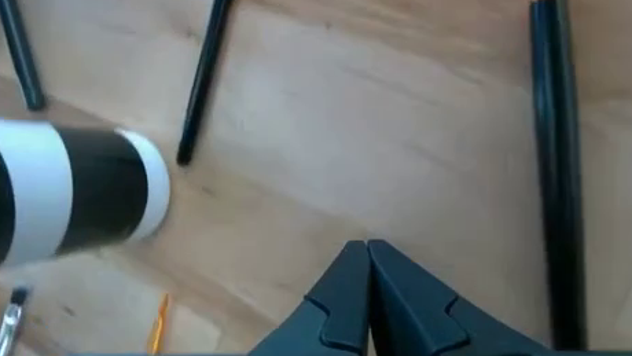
Q1. Straight-line distance, the dark-handled brush at (558, 168) to the surface at (496, 278)?
A1. Best guess: 1.1 inches.

Q2. Is the camera more than 2.1 inches away from the dark-handled brush at (558, 168)? (yes/no)
A2. yes

Q3. For my depth test, please say which of the surface at (296, 87) and the surface at (539, 51) is the farther object.
A3. The surface at (296, 87), I'd say.

